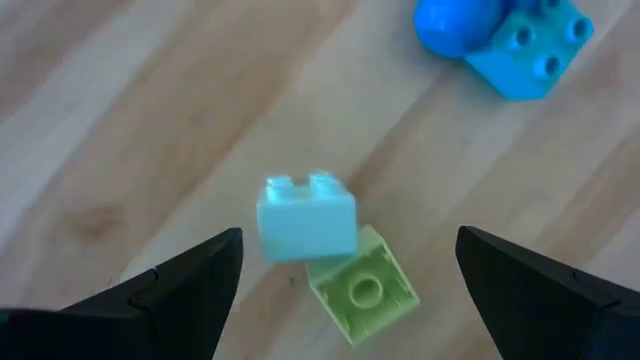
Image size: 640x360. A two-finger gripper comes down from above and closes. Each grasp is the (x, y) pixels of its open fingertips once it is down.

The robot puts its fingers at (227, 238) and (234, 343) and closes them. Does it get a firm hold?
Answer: No

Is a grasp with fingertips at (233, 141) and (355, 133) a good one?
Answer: No

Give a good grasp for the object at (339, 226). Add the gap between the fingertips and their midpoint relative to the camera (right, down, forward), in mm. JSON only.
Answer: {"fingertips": [[300, 139], [319, 267]], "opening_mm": 53, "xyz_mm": [-5, 9, 127]}

